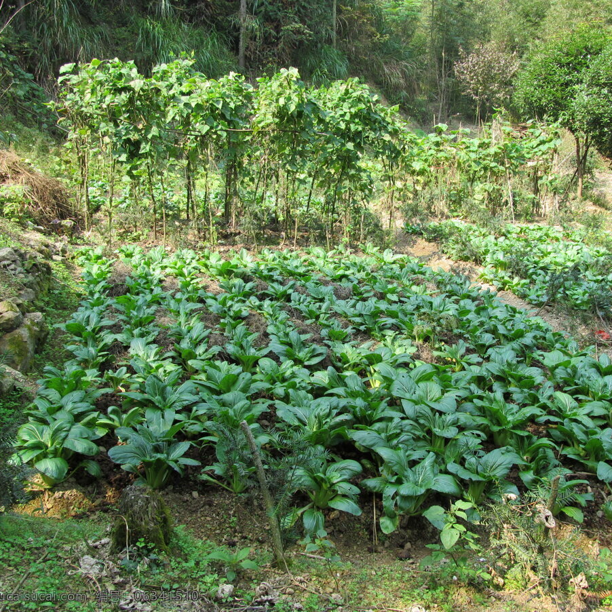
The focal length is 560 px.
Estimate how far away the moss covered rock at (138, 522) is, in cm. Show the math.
Edge pixels: (133, 485), (133, 544)
Real span ~ 23.2 cm
Span in pixels = 544 - 485 = 59 px
Distance = focal length * real span / span in pixels = 560 * 23.2 / 59 = 220.2 cm
